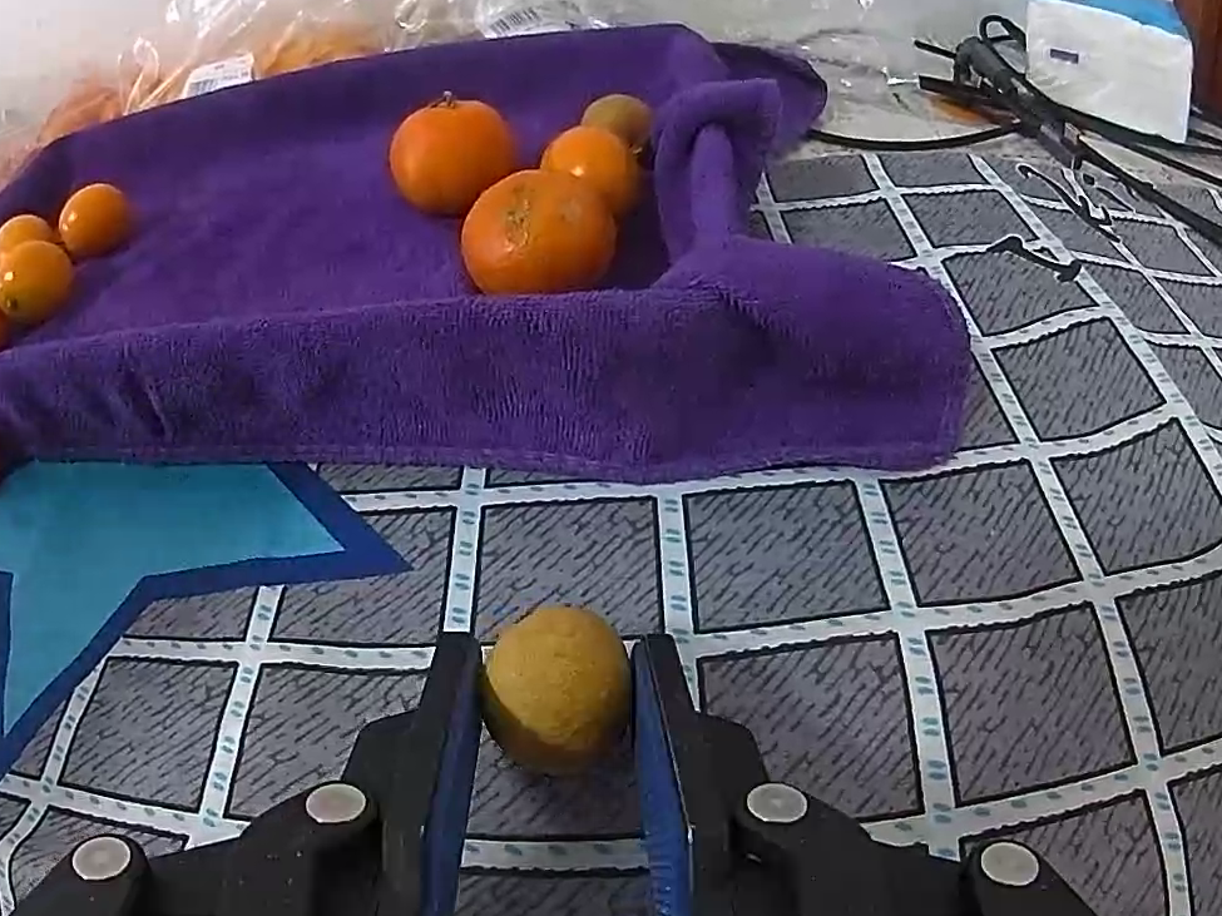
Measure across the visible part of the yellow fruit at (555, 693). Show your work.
Real size: about 2.6 cm
Opposite edges: (555, 605), (555, 775)
Apparent size = 775 - 605 = 170 px
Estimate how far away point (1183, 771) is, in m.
0.095
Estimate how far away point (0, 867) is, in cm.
11.1
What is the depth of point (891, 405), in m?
0.154
